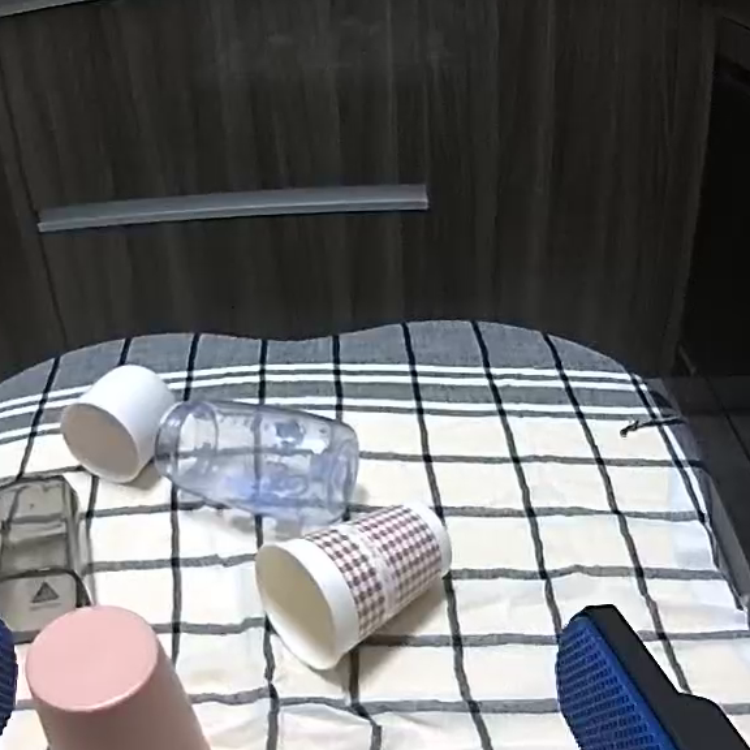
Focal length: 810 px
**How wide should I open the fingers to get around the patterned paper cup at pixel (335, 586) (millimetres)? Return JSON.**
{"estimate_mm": 59}

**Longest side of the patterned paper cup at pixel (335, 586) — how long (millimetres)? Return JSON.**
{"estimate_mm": 107}

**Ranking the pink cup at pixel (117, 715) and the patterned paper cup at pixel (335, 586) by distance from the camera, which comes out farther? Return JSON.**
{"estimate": "patterned paper cup"}

